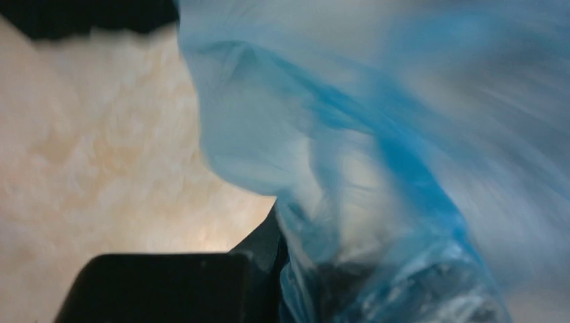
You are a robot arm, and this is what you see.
The camera is separated from the point at (428, 76) by 0.21m.
The point at (19, 153) has a depth from the camera of 0.25m.
Going straight from the point at (82, 186) to the point at (48, 222) covers 0.04m.
Measured in 3D, the distance from the point at (428, 76) to the point at (161, 148) is 0.25m.
